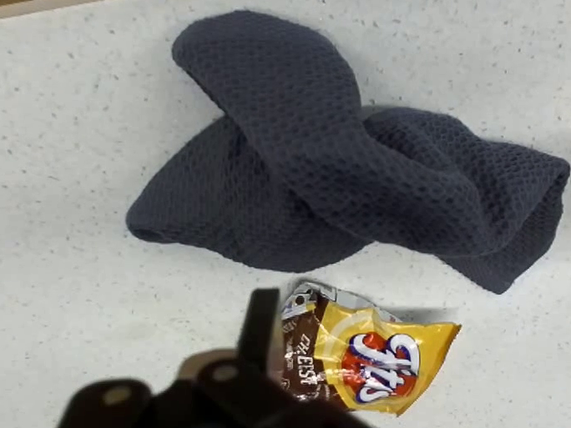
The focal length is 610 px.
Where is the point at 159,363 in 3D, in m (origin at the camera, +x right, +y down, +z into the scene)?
(-0.092, 0.110, 0.450)

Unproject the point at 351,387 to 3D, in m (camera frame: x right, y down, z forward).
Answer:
(0.045, 0.116, 0.402)

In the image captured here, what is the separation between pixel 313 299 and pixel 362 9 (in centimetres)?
17.9

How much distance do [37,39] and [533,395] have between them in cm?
40.4

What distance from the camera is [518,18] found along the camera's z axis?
0.980 feet

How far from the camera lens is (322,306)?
1.280 ft

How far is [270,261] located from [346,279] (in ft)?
0.314

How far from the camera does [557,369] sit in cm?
42.9

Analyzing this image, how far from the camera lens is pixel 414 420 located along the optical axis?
469 millimetres

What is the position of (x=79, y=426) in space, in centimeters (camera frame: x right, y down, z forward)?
(-3.4, 3.5, 10.1)

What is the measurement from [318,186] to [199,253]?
165mm

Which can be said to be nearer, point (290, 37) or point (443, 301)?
point (290, 37)

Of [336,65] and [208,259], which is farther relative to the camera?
[208,259]

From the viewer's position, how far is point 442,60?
0.313m

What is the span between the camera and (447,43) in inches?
12.12

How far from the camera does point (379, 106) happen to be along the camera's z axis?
327 millimetres

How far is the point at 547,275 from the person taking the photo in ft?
1.264

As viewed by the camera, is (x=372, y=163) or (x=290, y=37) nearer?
(x=372, y=163)

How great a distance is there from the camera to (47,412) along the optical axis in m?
0.486

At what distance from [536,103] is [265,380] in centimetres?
26.5

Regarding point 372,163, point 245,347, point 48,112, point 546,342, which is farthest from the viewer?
point 546,342

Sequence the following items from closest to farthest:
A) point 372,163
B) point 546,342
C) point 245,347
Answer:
1. point 245,347
2. point 372,163
3. point 546,342

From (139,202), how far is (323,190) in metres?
0.131
